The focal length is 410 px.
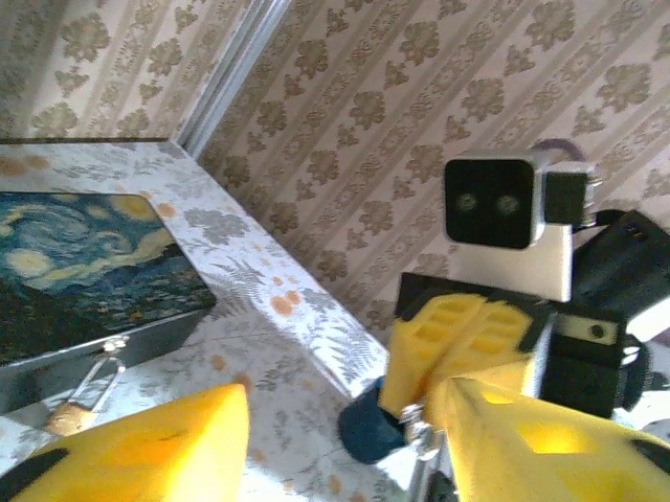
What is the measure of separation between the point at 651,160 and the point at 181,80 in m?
0.78

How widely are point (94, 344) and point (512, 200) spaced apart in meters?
0.33

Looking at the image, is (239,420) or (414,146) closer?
(239,420)

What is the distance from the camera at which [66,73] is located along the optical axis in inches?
21.57

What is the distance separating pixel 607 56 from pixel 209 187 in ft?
2.25

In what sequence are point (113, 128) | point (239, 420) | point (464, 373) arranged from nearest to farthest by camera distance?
point (239, 420) < point (464, 373) < point (113, 128)

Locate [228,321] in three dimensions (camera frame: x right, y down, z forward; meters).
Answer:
(-0.152, 0.097, 0.564)

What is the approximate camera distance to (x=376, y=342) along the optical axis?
76.4cm

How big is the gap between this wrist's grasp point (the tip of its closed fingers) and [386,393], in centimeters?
5.4

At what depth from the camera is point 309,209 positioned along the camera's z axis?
81.6 cm

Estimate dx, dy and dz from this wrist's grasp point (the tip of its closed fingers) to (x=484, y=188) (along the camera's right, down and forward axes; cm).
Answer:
(6.3, -6.2, 8.6)

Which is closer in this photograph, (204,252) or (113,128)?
(204,252)

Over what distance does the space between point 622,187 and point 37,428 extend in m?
0.79

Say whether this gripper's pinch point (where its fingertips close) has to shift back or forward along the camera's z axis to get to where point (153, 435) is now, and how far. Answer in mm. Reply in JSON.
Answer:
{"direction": "back", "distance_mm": 22}

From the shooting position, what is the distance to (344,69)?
725 mm

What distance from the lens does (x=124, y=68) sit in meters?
0.61

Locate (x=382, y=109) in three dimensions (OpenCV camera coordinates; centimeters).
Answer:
(7.8, -25.1, 71.8)

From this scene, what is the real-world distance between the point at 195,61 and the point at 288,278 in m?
0.42

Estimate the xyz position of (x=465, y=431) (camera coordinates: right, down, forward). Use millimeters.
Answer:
(25, 35, 79)

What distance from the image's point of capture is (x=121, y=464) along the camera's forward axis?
0.208 feet

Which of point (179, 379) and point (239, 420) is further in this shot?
point (179, 379)

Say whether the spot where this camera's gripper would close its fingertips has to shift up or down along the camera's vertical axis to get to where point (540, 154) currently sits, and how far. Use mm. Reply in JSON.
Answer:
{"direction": "up", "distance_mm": 76}

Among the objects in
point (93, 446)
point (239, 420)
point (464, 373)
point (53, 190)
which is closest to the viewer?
point (93, 446)

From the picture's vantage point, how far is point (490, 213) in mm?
182

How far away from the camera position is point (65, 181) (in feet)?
1.82

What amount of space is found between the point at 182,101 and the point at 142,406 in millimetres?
584

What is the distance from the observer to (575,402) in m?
0.17
